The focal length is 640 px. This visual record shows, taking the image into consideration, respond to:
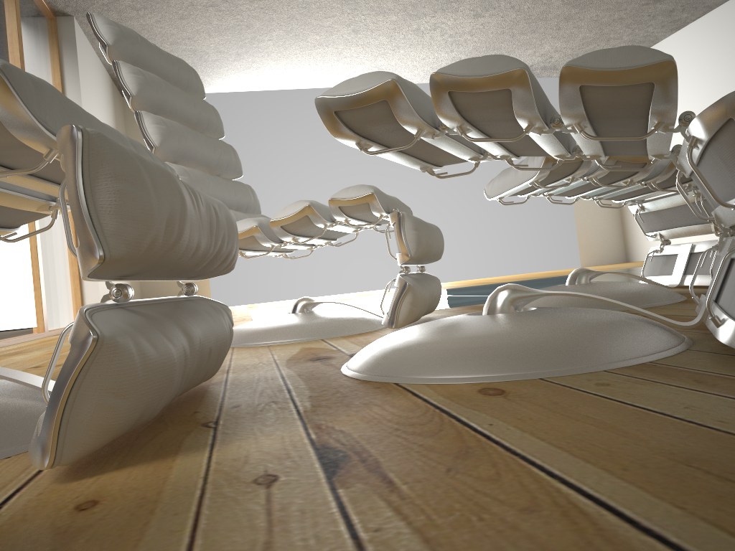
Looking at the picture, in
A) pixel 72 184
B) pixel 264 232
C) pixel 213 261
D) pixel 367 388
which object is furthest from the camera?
pixel 264 232

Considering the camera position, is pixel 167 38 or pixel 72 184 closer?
pixel 72 184

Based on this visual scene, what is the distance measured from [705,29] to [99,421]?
7.40 m

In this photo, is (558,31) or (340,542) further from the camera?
(558,31)

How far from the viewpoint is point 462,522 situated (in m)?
0.36

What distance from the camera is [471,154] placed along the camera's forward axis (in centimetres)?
115

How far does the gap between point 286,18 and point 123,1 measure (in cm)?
132

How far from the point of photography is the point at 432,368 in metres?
0.84

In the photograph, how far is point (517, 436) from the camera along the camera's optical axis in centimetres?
53

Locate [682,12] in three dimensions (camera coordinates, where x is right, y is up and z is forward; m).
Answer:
(3.14, 2.43, 6.34)

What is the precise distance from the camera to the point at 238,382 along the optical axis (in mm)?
1019

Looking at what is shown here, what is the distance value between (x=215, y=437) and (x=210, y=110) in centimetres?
169

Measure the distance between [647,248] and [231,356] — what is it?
7.32 meters

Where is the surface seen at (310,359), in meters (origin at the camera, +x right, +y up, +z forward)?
(-0.11, -0.20, 1.24)

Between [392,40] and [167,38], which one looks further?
[392,40]

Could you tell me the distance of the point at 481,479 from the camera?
1.41 ft

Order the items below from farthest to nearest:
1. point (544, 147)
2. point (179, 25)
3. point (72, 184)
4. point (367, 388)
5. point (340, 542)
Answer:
point (179, 25) → point (544, 147) → point (367, 388) → point (72, 184) → point (340, 542)

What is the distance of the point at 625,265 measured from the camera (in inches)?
251

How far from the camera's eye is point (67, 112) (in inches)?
26.2

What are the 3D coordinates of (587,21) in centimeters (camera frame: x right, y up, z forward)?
(218, 233, 630)

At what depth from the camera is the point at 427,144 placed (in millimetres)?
1050

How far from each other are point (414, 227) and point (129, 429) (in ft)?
3.42

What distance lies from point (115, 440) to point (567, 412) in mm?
466
